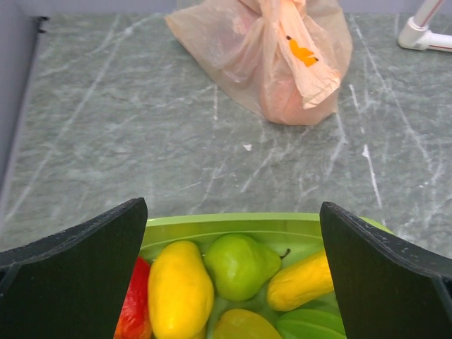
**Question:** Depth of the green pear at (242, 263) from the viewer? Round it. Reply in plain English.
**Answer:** The depth is 32 centimetres.

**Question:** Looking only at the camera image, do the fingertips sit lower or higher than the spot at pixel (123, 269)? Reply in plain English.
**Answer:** The fingertips are higher in the camera image.

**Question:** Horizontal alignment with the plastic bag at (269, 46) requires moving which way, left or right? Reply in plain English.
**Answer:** The plastic bag at (269, 46)? right.

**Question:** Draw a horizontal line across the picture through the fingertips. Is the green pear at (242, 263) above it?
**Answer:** No.

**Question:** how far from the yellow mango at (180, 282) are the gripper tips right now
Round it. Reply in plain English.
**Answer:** Something like 18 centimetres.

